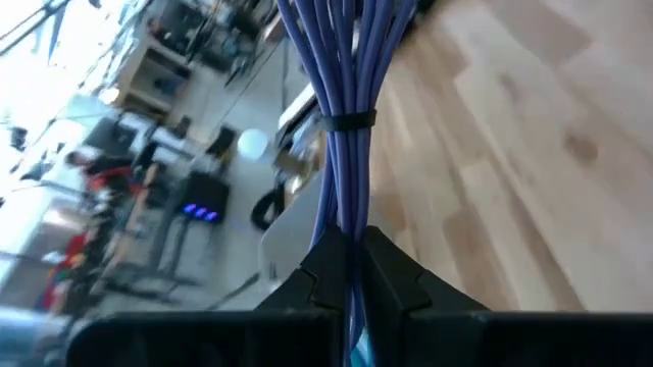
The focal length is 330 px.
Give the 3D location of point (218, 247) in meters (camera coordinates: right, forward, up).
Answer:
(-1.167, 3.507, -0.648)

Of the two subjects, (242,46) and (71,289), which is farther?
(242,46)

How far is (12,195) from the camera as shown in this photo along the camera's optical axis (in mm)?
3274

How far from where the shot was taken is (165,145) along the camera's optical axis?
406.5 cm

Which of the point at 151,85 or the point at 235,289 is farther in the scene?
the point at 151,85

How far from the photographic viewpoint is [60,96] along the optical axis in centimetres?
370.7

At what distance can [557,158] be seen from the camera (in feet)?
1.025

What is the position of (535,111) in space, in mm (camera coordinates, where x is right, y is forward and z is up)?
(222, 351, 80)

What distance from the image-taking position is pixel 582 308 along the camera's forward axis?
0.831 ft

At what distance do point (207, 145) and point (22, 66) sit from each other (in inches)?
80.92

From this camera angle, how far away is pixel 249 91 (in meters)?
5.125

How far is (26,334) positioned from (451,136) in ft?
13.885

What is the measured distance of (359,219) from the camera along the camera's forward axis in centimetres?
9.8

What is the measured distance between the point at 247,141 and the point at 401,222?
13.55 inches

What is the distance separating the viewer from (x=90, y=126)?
3767 millimetres

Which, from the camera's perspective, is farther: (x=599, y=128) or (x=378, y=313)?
(x=599, y=128)

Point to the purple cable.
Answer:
(342, 112)

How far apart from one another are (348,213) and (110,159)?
438.2 cm
